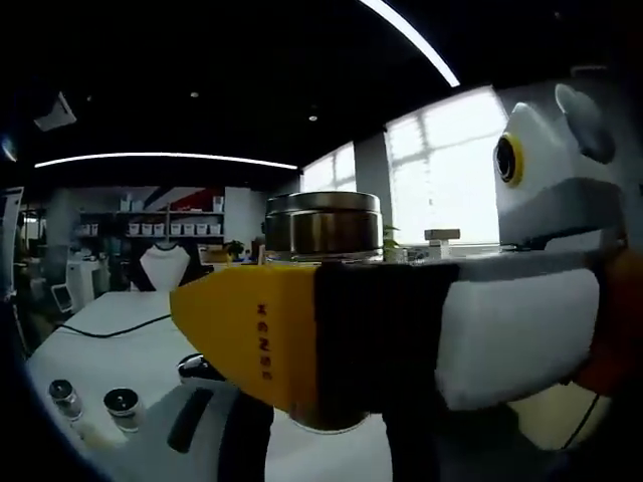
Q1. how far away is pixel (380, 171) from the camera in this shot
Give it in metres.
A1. Estimated at 2.765 metres.

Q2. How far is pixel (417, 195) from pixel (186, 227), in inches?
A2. 182.5 inches

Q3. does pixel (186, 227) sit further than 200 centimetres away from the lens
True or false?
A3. true

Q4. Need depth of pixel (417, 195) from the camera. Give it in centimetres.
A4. Around 238.7 centimetres.

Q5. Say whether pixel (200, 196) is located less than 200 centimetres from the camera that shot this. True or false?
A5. false

